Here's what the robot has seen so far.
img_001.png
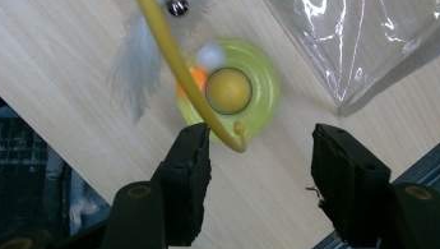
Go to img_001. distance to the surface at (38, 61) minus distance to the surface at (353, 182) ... 18.4 cm
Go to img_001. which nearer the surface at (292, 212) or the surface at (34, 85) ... the surface at (34, 85)
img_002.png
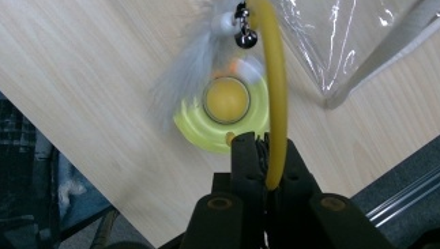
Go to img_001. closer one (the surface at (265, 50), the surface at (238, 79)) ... the surface at (238, 79)
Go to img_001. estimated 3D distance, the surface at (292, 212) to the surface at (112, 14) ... 27.2 cm
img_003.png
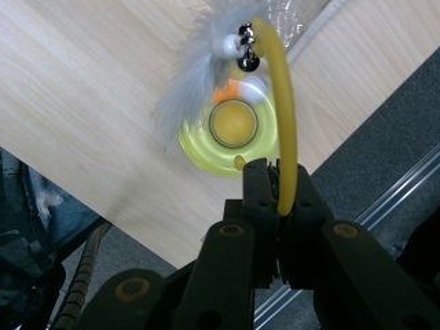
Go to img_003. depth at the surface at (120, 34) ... 29.4 cm
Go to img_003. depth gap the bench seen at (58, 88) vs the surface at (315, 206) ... 22.8 cm
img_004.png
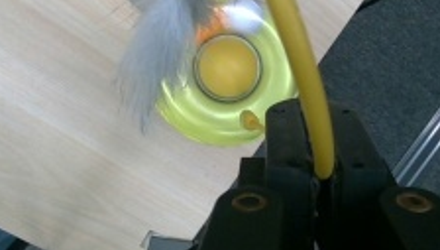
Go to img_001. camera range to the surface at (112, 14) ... 25.4 cm
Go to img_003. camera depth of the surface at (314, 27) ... 29.7 cm
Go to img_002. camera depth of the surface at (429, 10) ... 11.9 cm
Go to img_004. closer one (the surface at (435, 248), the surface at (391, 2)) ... the surface at (435, 248)
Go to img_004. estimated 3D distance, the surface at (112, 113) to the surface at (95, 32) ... 7.5 cm
